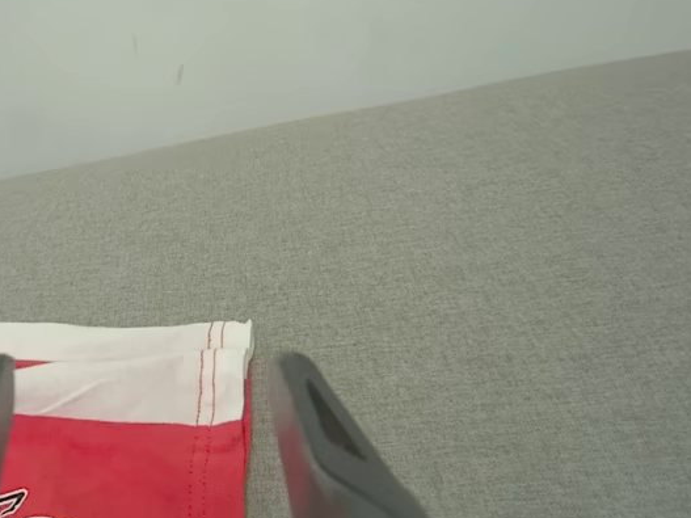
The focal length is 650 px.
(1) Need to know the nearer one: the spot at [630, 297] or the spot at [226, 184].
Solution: spot at [630, 297]
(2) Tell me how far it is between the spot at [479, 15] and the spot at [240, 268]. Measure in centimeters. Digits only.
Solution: 38.9
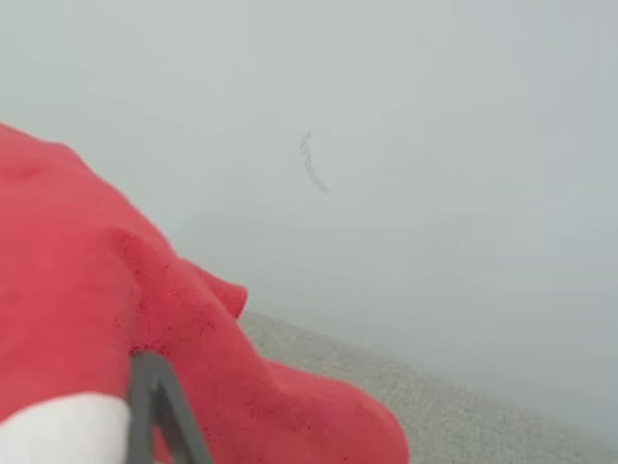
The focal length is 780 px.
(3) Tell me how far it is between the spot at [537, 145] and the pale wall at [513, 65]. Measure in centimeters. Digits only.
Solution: 4.5
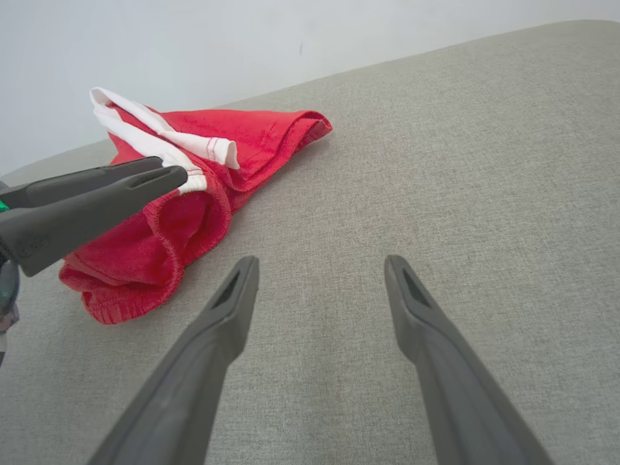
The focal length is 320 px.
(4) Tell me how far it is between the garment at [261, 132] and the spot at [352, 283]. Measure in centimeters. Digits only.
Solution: 14.6
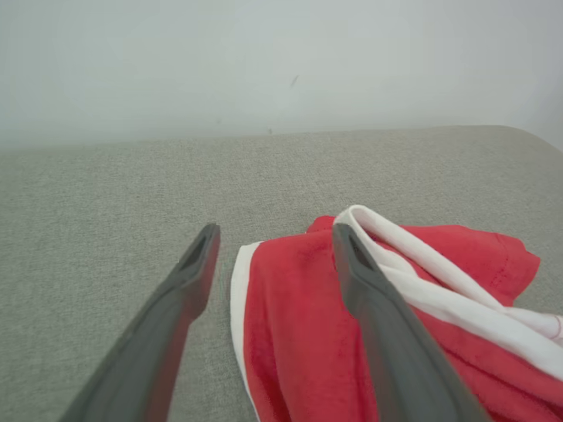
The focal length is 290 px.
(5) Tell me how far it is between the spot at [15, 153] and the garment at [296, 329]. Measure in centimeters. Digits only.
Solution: 29.2
